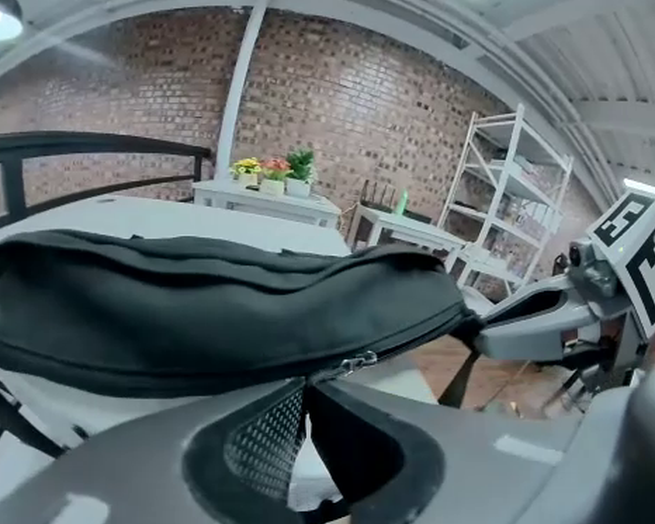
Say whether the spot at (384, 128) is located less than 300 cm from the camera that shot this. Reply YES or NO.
YES
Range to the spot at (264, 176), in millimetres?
Looks like 1021 mm.
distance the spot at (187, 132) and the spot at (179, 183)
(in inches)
The distance is about 18.7 in.
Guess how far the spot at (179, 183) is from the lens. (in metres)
1.668 m.
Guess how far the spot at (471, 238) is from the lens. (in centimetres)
223.8 cm.
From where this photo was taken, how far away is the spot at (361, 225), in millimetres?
1987 mm, roughly.
